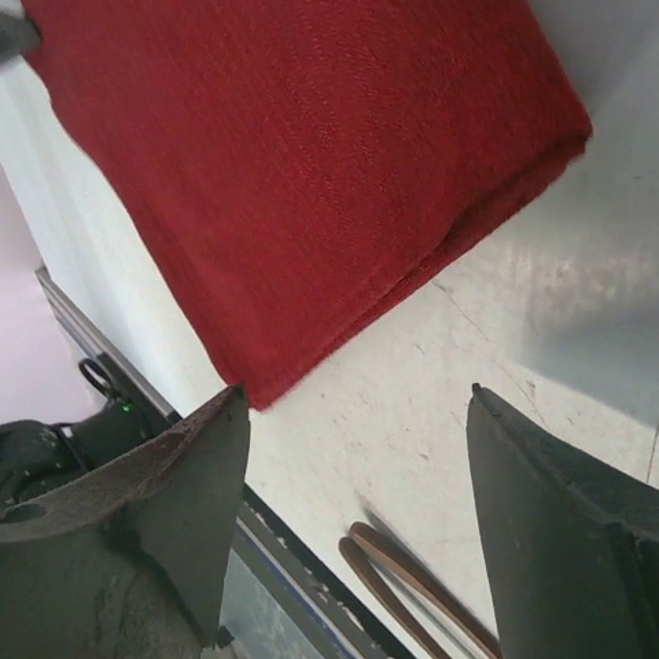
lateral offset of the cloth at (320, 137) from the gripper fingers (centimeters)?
left: 1.1 centimetres

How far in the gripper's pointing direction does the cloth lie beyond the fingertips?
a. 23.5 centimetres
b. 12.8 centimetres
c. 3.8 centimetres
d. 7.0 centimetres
d.

